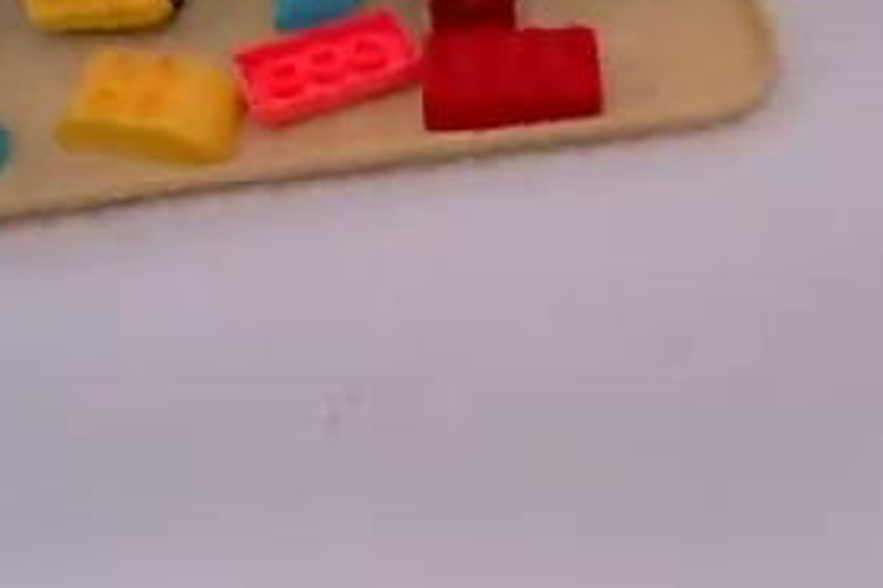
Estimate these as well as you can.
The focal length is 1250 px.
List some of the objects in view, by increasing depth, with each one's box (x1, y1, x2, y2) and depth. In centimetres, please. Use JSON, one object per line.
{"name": "yellow toy block", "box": [57, 48, 241, 165], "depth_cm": 43.6}
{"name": "red toy block", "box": [422, 25, 603, 130], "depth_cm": 44.4}
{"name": "red toy block", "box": [235, 10, 422, 127], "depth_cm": 46.4}

